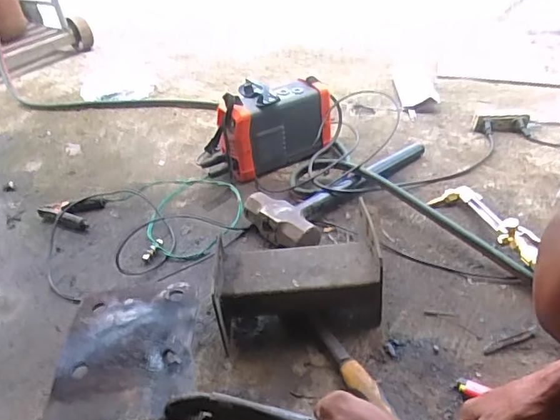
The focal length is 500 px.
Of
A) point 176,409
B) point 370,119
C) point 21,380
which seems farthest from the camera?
point 370,119

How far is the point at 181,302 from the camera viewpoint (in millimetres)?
512

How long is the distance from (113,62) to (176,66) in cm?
20.9

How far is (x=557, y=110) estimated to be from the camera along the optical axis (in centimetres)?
124.9

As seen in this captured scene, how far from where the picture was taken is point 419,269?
82.0 centimetres

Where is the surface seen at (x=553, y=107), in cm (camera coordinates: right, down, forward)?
(70.5, -26.5, 127.1)

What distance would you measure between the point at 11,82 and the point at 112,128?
1.603 feet

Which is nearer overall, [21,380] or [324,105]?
[21,380]

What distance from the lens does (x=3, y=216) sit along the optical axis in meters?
1.04

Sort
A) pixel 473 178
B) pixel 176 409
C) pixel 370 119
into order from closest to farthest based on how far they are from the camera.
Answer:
pixel 176 409
pixel 473 178
pixel 370 119

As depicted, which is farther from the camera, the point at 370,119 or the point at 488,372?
the point at 370,119

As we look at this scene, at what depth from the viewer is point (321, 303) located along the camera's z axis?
27.89 inches

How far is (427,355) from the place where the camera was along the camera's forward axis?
0.68 m

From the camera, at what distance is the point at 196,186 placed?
1056 mm

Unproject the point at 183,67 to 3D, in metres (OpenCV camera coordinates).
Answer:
(-0.313, -0.461, 1.611)

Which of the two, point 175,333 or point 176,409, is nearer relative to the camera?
point 176,409

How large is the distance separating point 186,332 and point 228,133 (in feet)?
2.00

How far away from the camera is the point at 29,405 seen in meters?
0.69

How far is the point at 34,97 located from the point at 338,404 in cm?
147.0

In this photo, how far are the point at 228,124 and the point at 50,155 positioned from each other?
1.718 ft

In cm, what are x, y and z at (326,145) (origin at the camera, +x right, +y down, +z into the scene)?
(10.3, -14.4, 110.3)

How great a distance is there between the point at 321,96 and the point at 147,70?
32.96 inches

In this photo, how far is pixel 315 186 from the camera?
99.2 cm
